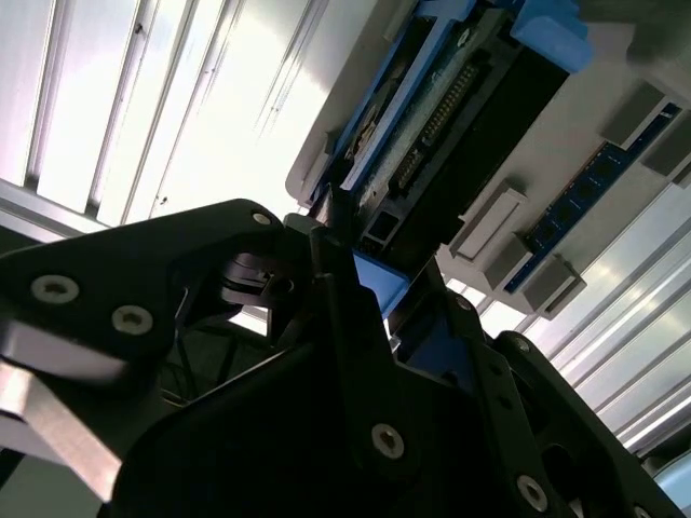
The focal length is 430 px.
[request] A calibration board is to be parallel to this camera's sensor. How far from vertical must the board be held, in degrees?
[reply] approximately 60°
